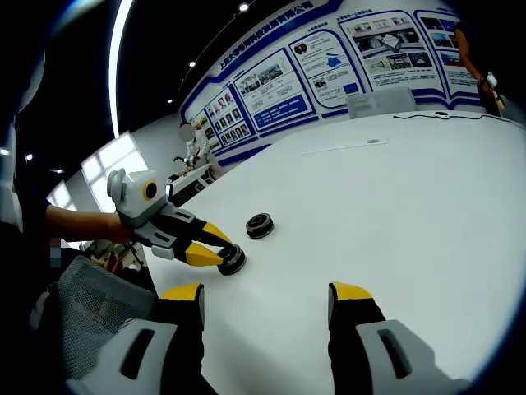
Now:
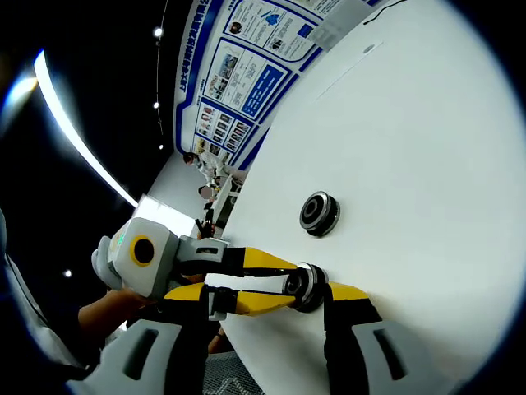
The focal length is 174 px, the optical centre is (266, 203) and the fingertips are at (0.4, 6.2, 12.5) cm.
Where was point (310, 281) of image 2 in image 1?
[236, 255]
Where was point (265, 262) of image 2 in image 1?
[215, 232]
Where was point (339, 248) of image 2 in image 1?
[259, 248]
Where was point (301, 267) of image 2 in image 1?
[234, 246]
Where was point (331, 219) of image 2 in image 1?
[264, 232]
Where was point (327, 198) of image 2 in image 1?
[268, 219]
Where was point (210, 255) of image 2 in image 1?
[183, 218]
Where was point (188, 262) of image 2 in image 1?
[165, 216]
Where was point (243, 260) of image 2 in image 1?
[203, 227]
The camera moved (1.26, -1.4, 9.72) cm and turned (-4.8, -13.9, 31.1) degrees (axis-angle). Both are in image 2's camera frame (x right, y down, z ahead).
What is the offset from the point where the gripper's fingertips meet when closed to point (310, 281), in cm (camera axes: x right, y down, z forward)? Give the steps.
Match in image 1: (236, 255)
Lens distortion: small
Without the rotation = (236, 255) rotated by (4.8, 13.9, -31.1) degrees = (304, 237)
Shift in y = 237 - 281 = -44 px
Pixels from centre = 237 - 203 = 34 px
Depth = (focal length * move down - pixels from centre * move ahead) / shift = (174 * (-1.4) - 34 * 9.72) / (-44) = (-243.6 - 330.48) / (-44) = -574.08 / (-44) = 13.0 cm
Right of the camera ≈ 3.6 cm
Down from the camera ≈ 6.4 cm
From the fingertips = (right, down, depth) - fingertips = (3.6, 6.4, 13.0) - (0.4, 6.2, 12.5) = (3.2, 0.2, 0.5) cm
Would the fingertips close on that exact spot? maybe
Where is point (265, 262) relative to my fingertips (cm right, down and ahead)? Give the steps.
Match in image 1: (215, 232)
Lens distortion: small
Without the rotation = (215, 232) rotated by (4.8, 13.9, -31.1) degrees = (274, 227)
Shift in y = 227 - 262 = -35 px
Pixels from centre = 227 - 203 = 24 px
Depth = (focal length * move down - pixels from centre * move ahead) / shift = (174 * (-1.4) - 24 * 9.72) / (-35) = (-243.6 - 233.28) / (-35) = -476.88 / (-35) = 13.6 cm
Right of the camera = (x - centre x) * depth / focal length = (265 - 266) * 13.6 / 174 = -0.1 cm
Down from the camera = (y - centre y) * depth / focal length = (262 - 203) * 13.6 / 174 = 4.6 cm
From the fingertips = (right, down, depth) - fingertips = (-0.1, 4.6, 13.6) - (0.4, 6.2, 12.5) = (-0.5, -1.6, 1.1) cm
Would the fingertips close on that exact spot? maybe
